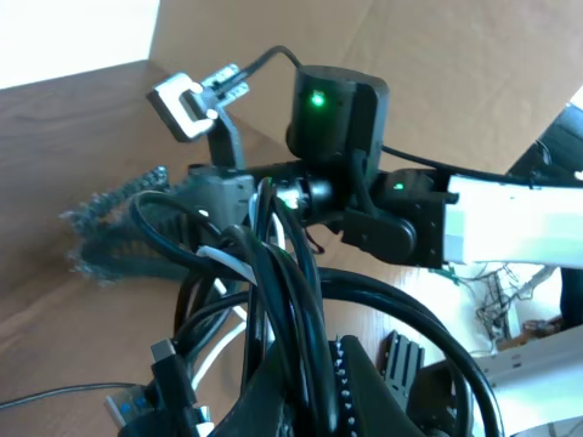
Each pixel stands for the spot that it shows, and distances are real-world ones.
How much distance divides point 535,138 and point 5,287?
0.85 meters

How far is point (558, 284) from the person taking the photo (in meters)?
2.47

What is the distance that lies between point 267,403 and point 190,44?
0.95 m

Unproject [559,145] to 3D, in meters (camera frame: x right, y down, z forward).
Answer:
(2.177, -0.598, 3.039)

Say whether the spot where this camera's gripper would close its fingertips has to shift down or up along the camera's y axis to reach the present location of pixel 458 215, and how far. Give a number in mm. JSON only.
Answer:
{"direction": "up", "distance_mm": 36}

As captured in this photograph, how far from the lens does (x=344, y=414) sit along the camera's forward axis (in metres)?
0.07

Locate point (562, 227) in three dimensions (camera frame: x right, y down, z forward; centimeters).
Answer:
(17.4, 0.6, 24.0)

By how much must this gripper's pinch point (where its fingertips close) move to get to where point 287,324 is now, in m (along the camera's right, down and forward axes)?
(-0.006, -0.012, -0.013)

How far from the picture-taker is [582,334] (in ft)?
1.03

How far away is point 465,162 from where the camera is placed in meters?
0.79

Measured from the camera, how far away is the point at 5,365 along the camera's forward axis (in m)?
0.39

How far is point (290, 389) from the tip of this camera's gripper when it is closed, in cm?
2.0

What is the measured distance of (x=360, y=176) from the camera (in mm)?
284

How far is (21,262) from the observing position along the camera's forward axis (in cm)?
46.6

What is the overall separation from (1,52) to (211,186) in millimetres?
608

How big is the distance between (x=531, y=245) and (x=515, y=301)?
8.776 ft

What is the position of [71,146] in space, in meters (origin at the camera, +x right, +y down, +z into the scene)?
(-0.342, -0.113, 0.636)

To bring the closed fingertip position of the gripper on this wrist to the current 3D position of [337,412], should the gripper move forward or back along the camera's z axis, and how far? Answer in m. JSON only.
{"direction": "back", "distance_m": 0.023}

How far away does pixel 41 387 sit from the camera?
1.268 feet

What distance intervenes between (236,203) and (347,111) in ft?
0.34

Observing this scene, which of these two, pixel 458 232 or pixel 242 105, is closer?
pixel 458 232

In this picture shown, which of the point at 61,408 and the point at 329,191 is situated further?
the point at 61,408

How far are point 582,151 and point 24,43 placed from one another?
3.62m

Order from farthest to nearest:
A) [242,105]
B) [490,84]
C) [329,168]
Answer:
1. [242,105]
2. [490,84]
3. [329,168]

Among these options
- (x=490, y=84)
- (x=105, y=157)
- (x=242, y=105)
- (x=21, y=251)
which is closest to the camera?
(x=21, y=251)

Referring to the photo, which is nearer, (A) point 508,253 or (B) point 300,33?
(A) point 508,253

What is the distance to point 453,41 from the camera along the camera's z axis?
699 millimetres
